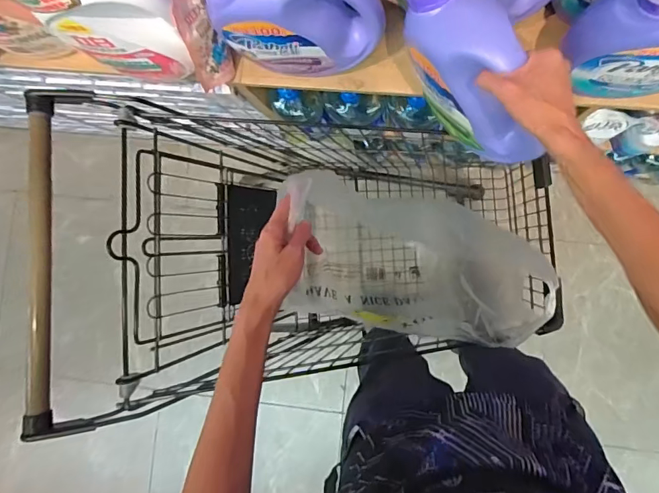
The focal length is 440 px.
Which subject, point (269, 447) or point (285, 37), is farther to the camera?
point (269, 447)

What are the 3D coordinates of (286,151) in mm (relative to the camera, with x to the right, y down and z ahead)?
(-85, -199, 918)

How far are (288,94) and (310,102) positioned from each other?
0.046 meters

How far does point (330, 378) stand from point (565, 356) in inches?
29.39

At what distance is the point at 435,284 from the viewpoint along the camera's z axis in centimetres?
90.6

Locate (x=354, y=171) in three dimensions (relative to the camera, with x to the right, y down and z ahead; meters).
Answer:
(0.061, -0.172, 0.998)

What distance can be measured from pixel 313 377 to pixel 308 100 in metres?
0.921

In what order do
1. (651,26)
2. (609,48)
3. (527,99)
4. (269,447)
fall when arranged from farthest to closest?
(269,447), (609,48), (651,26), (527,99)

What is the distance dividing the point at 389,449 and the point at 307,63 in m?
0.530

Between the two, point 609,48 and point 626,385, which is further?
point 626,385

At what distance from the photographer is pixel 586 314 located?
1297 millimetres

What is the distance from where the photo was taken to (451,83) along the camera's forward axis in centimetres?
48.6

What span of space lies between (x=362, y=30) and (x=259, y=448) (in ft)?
4.409

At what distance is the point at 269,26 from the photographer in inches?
21.81

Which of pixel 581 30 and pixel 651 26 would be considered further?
pixel 581 30

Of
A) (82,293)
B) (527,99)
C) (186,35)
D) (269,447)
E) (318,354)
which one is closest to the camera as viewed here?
(527,99)

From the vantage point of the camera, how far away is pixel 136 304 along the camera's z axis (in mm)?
660

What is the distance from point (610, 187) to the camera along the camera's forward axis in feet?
1.209

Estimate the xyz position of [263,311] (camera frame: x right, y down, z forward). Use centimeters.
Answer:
(-6.5, 6.5, 47.4)

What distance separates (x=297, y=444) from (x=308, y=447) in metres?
0.038

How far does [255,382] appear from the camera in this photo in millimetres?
459

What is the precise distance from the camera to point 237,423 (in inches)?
17.09

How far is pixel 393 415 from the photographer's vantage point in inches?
21.38
